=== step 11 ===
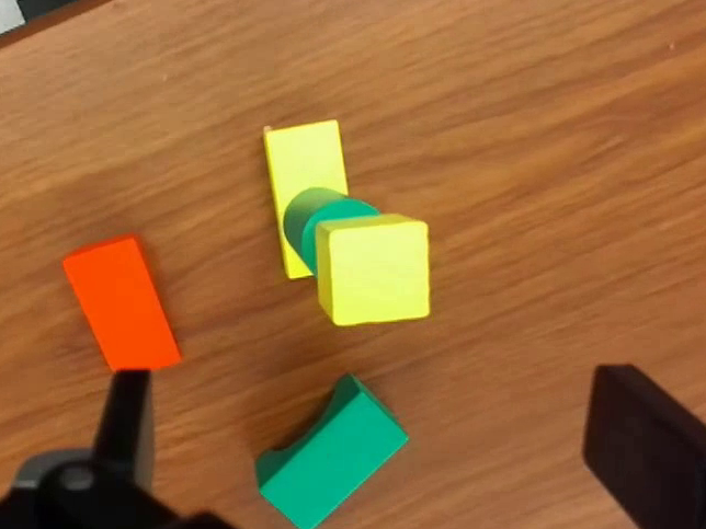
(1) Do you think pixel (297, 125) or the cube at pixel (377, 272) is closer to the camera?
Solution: The closer one is the cube at pixel (377, 272).
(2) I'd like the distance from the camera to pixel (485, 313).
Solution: Somewhere near 15.0 inches.
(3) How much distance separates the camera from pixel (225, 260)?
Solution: Its depth is about 14.0 inches.
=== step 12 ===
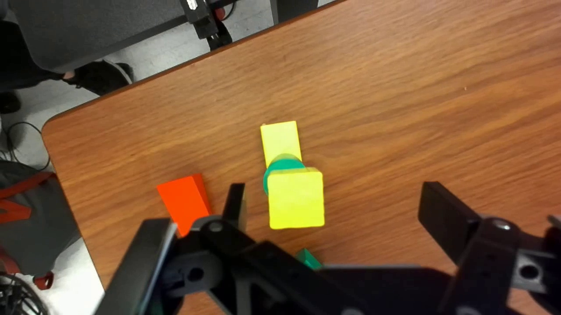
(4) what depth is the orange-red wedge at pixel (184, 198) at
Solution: Looks like 10.7 inches.
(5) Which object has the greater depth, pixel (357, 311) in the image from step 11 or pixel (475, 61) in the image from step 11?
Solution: I'd go with pixel (475, 61) in the image from step 11.
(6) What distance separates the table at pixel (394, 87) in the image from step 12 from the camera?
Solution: 11.2 inches, roughly.
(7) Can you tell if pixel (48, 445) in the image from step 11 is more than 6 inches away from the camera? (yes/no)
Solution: yes
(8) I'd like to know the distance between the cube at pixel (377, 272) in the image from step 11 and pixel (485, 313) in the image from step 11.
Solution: The distance is about 5.2 inches.
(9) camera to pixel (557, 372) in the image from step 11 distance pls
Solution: About 15.5 inches.
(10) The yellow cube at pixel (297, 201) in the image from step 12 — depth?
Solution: Estimated at 7.5 inches.
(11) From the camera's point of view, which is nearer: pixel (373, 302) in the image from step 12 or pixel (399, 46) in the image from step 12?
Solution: Pretty sure it's pixel (373, 302) in the image from step 12.
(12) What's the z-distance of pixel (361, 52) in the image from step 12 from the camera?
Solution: Its depth is about 11.1 inches.
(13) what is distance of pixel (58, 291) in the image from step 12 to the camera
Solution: Looks like 42.1 inches.
